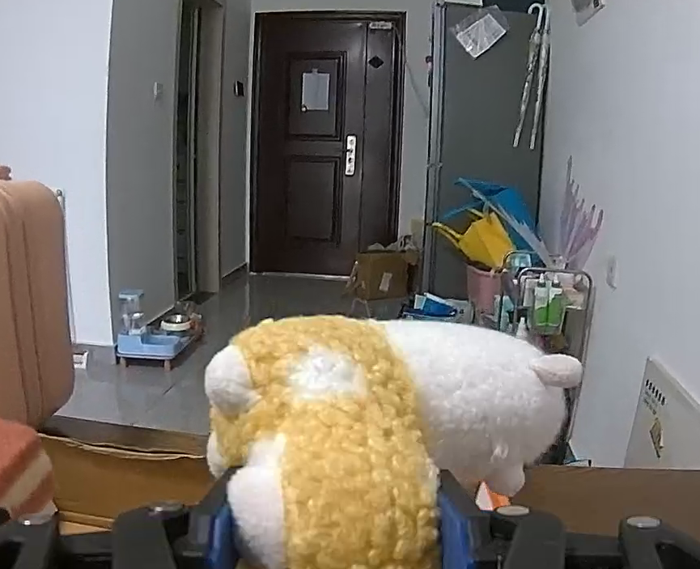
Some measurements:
- Tell me the distance from the viewpoint to the spot at (320,111). Roughly is fine. Reply in plain English.
- Approximately 15 ft.
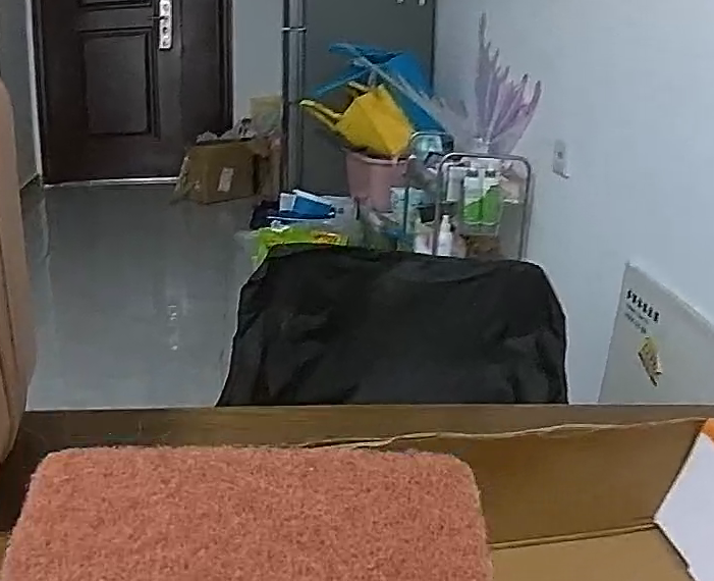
- Tell me the distance from the viewpoint to the black chair near (403,330). Roughly is fine. Reply in plain English.
- Approximately 4 ft.
